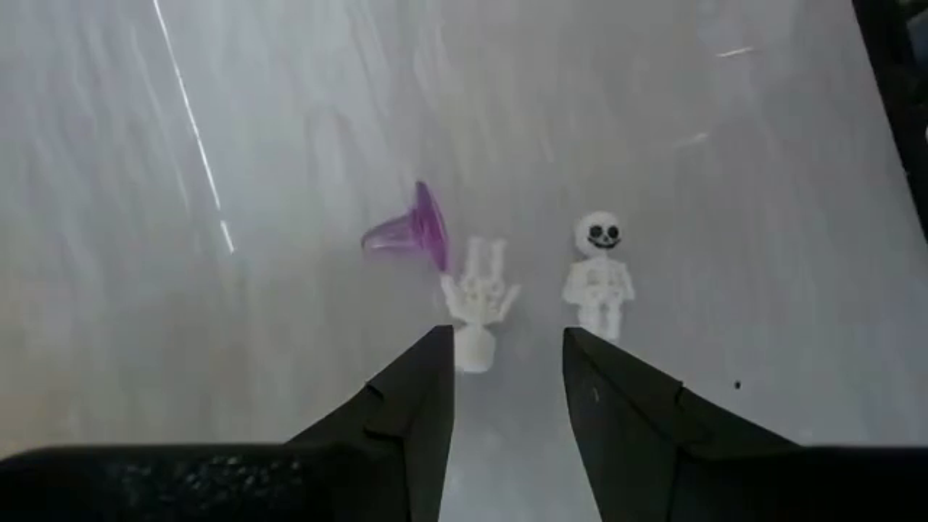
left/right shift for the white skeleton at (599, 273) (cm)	right 3
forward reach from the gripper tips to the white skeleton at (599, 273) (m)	0.03
